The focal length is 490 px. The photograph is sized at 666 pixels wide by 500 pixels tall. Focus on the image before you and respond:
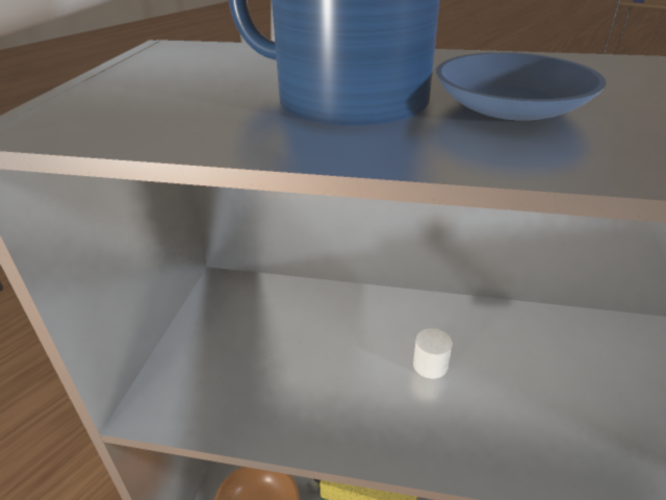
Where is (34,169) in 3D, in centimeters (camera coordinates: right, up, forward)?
(-13.8, 3.7, 22.8)

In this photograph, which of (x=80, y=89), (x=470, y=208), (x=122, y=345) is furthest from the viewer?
(x=470, y=208)

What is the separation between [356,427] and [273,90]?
0.794ft

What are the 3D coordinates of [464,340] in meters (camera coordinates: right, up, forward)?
(0.115, -0.079, 0.433)

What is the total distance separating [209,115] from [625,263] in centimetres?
37.0

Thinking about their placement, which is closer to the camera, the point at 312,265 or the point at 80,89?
the point at 80,89

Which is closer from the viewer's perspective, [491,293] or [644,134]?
[644,134]

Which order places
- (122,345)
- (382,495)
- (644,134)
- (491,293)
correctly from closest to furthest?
1. (644,134)
2. (122,345)
3. (491,293)
4. (382,495)

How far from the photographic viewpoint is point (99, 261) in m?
0.342

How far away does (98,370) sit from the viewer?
35.3cm

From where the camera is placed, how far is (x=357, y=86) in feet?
0.765

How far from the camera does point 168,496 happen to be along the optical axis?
48.4 centimetres

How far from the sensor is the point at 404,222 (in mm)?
446

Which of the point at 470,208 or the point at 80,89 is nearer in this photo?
the point at 80,89

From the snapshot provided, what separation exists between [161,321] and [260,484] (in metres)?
0.244

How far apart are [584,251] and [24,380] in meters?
0.734

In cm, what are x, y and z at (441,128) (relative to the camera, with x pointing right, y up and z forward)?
(5.3, 5.9, 24.0)

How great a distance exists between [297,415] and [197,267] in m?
0.199

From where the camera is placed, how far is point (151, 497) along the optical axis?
450 mm

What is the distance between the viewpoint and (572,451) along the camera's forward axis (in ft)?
1.135

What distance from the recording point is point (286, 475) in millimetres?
547

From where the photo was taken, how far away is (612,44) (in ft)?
7.024

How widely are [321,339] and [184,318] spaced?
5.15 inches
